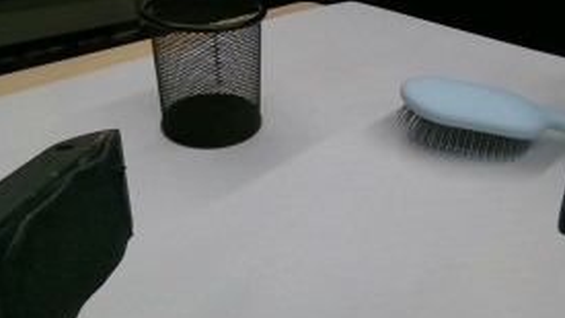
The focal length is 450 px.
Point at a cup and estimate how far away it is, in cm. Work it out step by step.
Location: (212, 68)
Opposite edges: (157, 68), (259, 68)
Size in the image = 259 - 157 = 102 px
Physical size ≈ 7.4 cm
Depth = focal length * physical size / size in the image = 450 * 7.4 / 102 = 32.6 cm
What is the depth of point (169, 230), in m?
0.270
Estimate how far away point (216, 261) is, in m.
0.252
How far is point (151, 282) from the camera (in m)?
0.237
